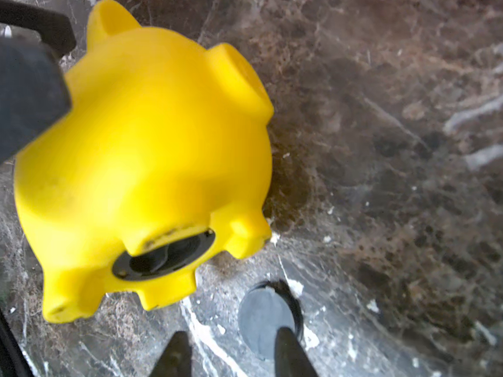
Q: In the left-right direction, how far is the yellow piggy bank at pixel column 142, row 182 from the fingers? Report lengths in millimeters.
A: left 27mm
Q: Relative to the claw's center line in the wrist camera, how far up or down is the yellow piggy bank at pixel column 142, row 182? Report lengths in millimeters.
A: up 49mm
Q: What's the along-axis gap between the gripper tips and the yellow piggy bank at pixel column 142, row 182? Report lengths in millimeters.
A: 14mm
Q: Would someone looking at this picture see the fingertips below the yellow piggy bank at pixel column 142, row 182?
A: yes
